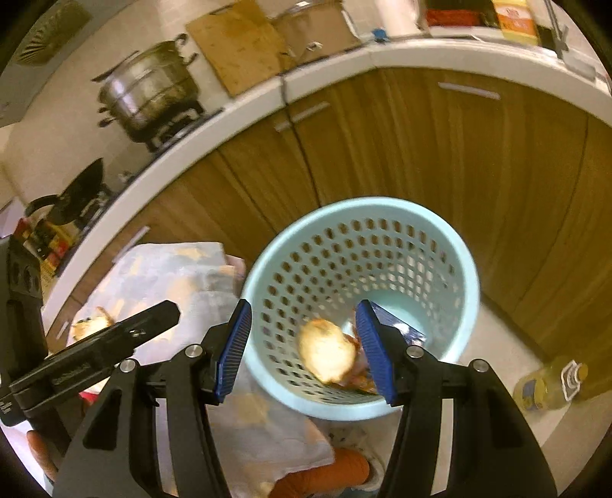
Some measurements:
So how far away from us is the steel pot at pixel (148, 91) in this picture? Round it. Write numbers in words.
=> Forty-three centimetres
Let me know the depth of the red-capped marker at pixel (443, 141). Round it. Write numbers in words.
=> No red-capped marker in view
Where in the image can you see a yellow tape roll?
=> Not in frame
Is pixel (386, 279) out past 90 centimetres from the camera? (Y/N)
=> N
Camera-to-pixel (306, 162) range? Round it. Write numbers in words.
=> Fifty-four centimetres
